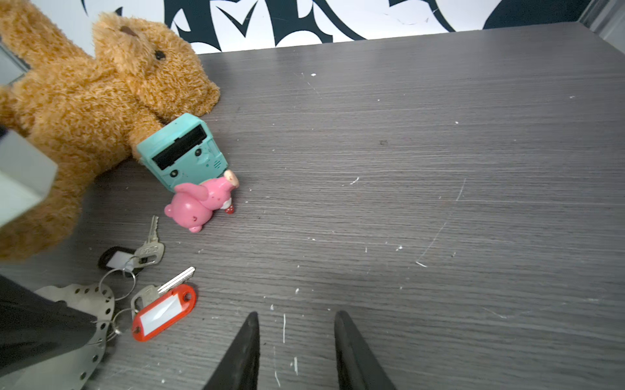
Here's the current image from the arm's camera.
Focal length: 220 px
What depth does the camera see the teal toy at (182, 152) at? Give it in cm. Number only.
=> 20.7
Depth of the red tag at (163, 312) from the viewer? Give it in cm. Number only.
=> 16.8
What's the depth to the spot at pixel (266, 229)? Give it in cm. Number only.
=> 20.0
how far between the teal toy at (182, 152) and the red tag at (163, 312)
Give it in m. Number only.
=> 0.129
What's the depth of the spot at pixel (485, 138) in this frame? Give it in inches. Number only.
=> 9.1
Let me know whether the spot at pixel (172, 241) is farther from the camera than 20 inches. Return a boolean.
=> False
